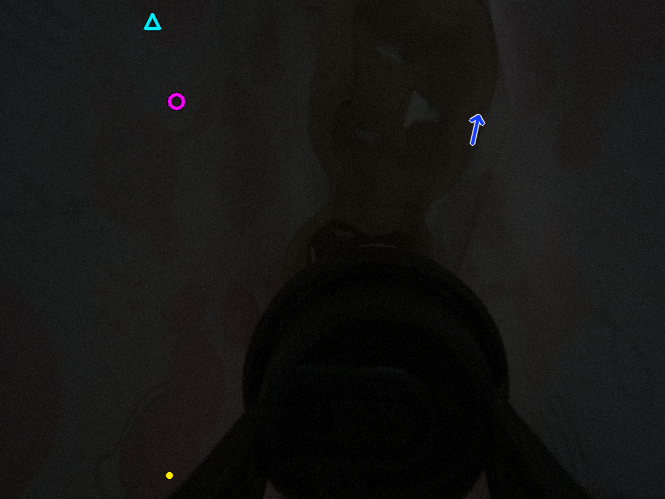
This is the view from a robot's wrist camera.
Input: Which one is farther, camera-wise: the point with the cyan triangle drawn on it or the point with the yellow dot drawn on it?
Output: point with the yellow dot drawn on it
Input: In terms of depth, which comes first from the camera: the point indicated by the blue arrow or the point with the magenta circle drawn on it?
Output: point with the magenta circle drawn on it
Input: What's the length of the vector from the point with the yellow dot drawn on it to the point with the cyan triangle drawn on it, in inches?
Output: 6
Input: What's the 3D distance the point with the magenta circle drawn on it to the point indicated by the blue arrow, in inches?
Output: 6
